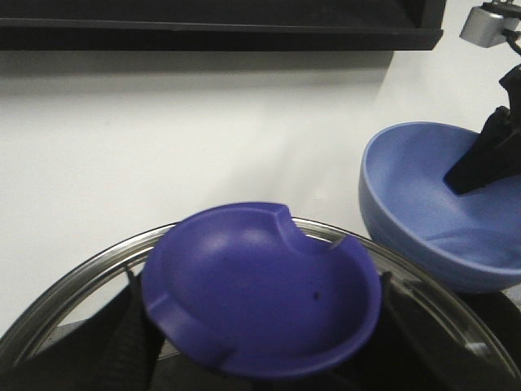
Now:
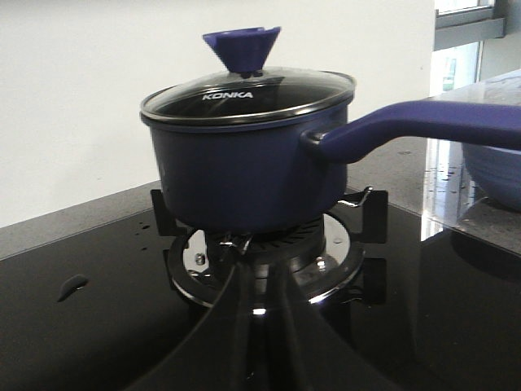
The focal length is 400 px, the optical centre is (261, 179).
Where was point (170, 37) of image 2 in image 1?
[282, 142]
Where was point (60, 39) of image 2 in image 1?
[179, 142]
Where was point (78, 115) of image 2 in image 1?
[180, 214]
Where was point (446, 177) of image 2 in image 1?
out of view
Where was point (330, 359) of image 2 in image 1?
on the gripper
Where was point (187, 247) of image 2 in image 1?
out of view
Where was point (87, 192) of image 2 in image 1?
hidden
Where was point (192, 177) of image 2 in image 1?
out of view
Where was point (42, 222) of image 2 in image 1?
hidden
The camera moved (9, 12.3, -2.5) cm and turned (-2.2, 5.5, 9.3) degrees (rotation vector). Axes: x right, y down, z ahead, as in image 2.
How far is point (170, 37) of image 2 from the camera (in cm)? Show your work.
In image 1: (282, 142)
Lens distortion: small
Without the rotation = (282, 142) rotated by (2.2, -5.5, -9.3) degrees = (236, 127)
Disparity in y = 127 − 37 = 90 px
Pixels from centre = 127 − 179 = -52 px
Depth = (focal length × move down − pixels from centre × move ahead) / disparity = (400 × 12.3 − (-52) × (-2.5)) / 90 = (4920 − 130) / 90 = 4790 / 90 = 53.2 cm
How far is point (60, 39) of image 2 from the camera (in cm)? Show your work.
In image 1: (179, 142)
Lens distortion: small
Without the rotation = (179, 142) rotated by (2.2, -5.5, -9.3) degrees = (131, 143)
Disparity in y = 143 − 39 = 104 px
Pixels from centre = 143 − 179 = -36 px
Depth = (focal length × move down − pixels from centre × move ahead) / disparity = (400 × 12.3 − (-36) × (-2.5)) / 104 = (4920 − 90) / 104 = 4830 / 104 = 46.4 cm
